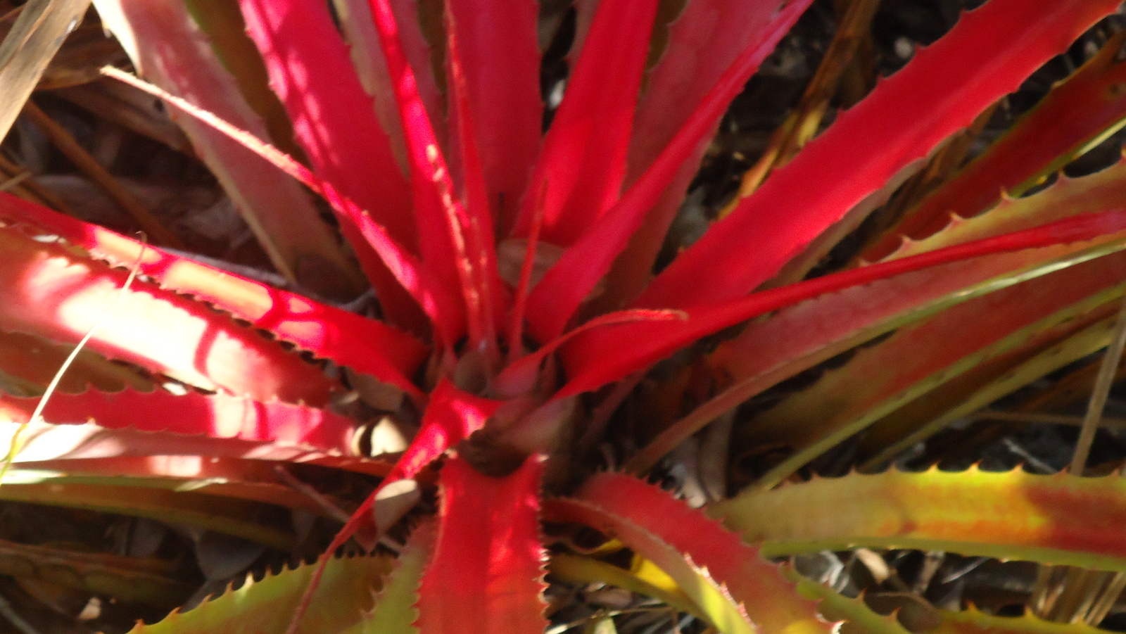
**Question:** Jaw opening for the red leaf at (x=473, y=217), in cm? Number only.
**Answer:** 2.4

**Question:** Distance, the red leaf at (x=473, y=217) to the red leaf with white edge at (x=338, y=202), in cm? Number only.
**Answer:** 7.9

